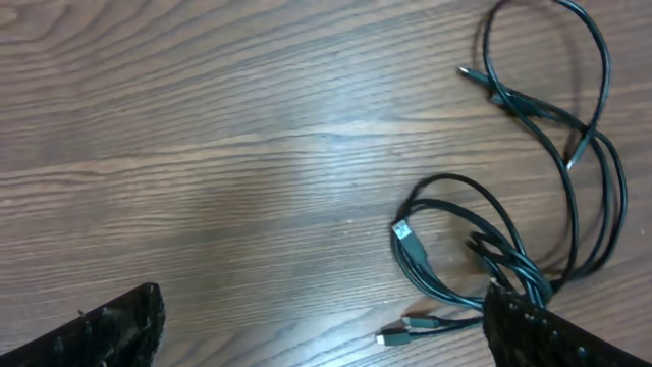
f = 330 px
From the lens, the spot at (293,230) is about 0.282m away.
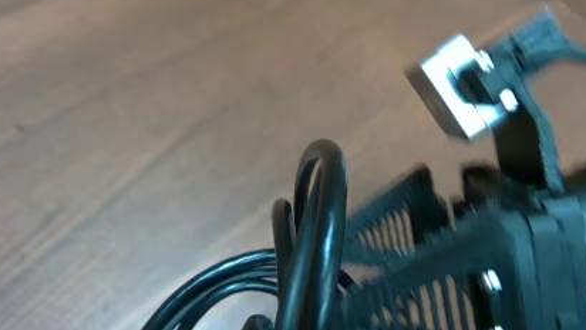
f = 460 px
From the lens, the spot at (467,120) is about 0.194m away.
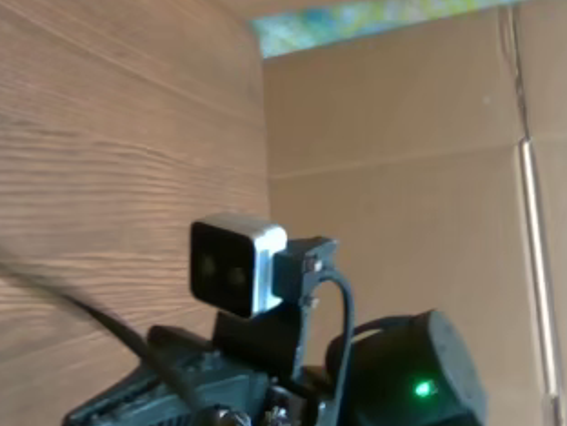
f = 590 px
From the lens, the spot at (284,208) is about 1.034m away.
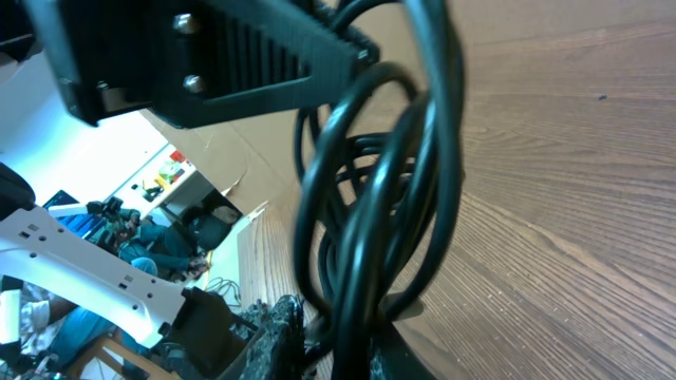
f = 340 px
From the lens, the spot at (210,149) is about 0.883m away.
